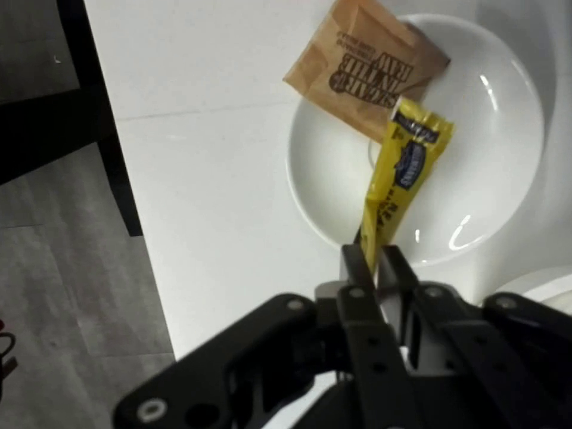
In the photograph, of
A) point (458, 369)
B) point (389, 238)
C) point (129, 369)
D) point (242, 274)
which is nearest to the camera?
point (458, 369)

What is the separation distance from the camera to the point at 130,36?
214 mm

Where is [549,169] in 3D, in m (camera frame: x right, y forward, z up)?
(0.138, 0.227, 0.024)

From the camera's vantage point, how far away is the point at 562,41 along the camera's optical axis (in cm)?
20.4

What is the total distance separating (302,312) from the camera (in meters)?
0.115

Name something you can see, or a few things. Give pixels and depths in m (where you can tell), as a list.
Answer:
- yellow sachet [401,167]
- tan packet [366,66]: 0.191 m

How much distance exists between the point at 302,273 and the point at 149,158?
0.108 metres

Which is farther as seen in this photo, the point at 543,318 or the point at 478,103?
the point at 478,103

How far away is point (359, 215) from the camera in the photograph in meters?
0.231

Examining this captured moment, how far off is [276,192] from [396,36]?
9.9 centimetres

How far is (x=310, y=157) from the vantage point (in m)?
0.218

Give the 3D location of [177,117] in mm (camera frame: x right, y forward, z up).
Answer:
(-56, 228, 50)

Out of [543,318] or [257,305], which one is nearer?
[543,318]

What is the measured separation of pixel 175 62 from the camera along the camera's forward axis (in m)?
0.218

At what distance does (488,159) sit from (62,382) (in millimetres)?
1614

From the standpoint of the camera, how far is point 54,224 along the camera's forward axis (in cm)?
121.7

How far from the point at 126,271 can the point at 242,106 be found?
114.6cm

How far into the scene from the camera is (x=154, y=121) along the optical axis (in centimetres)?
23.0
